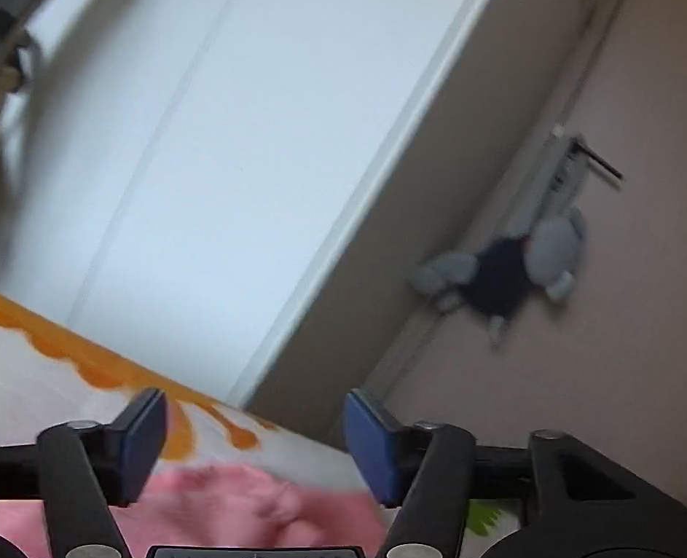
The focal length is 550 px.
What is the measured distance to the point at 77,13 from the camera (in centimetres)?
100.2

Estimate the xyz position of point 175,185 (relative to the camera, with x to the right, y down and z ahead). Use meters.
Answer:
(-0.276, -0.156, 0.863)

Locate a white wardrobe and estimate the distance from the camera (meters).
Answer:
[251, 79], 0.799 meters

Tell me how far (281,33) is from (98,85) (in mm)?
434

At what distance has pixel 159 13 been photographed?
893 millimetres

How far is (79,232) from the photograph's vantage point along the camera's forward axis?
972 millimetres

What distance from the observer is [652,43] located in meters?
1.015

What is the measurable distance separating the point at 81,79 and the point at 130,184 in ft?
0.988

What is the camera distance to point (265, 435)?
0.397m

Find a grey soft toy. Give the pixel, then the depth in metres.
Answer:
(505, 276), 1.054 metres

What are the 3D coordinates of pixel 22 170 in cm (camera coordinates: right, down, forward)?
(-71.8, -24.9, 106.5)

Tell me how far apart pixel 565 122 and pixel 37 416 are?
1156 mm

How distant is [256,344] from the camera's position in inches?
31.09

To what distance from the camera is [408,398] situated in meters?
1.246

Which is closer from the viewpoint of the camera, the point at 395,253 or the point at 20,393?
the point at 20,393

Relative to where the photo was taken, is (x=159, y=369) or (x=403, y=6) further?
(x=159, y=369)

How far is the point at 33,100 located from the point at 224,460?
3.551 ft

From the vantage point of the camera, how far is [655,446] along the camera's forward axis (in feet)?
3.313

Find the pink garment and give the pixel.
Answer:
(251,505)

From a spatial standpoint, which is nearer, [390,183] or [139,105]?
[390,183]
